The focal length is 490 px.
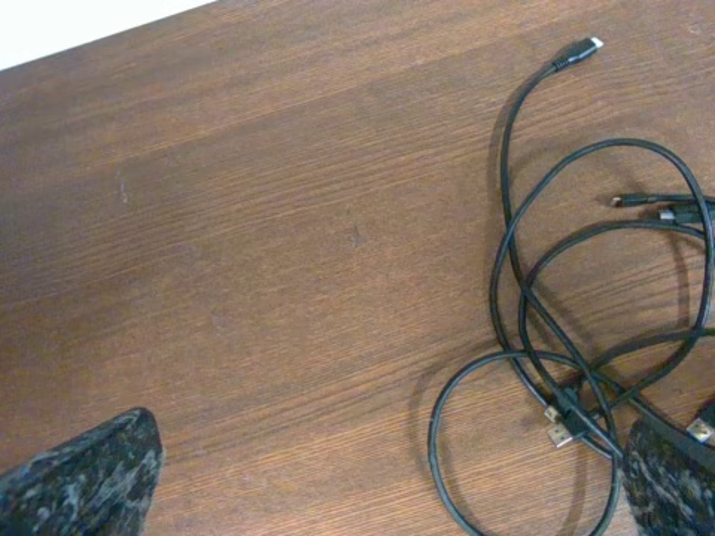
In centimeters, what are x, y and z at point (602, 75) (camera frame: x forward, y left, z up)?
(40.0, -21.3, 16.8)

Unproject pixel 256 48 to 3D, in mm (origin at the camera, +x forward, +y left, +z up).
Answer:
(474, 95, 211)

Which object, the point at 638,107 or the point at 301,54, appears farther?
the point at 301,54

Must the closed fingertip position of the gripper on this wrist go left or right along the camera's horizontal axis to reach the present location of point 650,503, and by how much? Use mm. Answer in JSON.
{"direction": "right", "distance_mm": 45}

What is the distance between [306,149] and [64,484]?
387 mm

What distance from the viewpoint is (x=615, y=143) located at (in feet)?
1.239

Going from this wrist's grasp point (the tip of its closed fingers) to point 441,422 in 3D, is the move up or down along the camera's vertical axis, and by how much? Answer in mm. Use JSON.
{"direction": "down", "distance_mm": 78}

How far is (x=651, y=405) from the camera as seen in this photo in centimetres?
32.3

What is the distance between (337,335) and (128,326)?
0.580ft

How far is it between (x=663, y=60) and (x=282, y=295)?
15.08 inches

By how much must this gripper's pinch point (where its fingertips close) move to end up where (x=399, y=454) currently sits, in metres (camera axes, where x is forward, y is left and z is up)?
(0.252, -0.023, -0.101)

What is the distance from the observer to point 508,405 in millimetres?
341

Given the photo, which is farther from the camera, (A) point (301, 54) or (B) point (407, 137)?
(A) point (301, 54)

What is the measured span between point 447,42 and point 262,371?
331 mm

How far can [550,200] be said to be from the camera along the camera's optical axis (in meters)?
0.378

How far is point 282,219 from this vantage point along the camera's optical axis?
418mm

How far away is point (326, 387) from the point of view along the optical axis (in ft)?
1.217

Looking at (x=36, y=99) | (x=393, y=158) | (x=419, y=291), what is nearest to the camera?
(x=419, y=291)

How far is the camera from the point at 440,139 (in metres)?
0.412

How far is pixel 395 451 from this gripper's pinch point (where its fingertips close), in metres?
0.272

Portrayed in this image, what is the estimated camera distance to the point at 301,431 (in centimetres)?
36.5

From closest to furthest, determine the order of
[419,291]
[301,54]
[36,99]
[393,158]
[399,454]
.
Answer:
1. [399,454]
2. [419,291]
3. [393,158]
4. [301,54]
5. [36,99]

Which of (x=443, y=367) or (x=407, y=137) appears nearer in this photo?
(x=443, y=367)

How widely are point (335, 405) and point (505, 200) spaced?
208 millimetres

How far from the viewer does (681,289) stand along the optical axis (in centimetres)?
33.9

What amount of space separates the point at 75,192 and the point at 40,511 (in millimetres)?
464

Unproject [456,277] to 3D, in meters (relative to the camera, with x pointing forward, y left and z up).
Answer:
(0.375, -0.078, -0.008)
